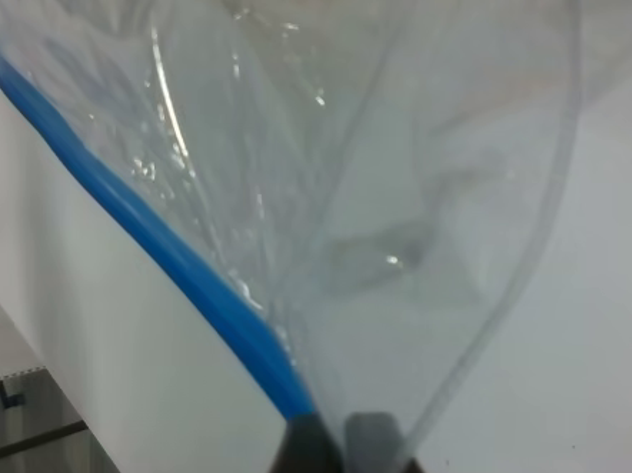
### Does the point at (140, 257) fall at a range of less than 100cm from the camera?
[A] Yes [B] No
A

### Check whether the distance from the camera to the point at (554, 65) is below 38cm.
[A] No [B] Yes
B

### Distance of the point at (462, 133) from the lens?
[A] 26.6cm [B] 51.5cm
A

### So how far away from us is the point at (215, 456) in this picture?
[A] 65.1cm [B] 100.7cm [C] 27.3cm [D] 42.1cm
D

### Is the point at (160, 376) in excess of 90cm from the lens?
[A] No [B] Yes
A

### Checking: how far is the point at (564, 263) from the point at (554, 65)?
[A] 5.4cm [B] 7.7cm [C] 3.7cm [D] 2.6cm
A

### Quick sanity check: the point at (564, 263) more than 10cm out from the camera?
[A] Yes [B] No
A

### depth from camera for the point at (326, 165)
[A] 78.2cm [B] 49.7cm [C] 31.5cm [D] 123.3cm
C

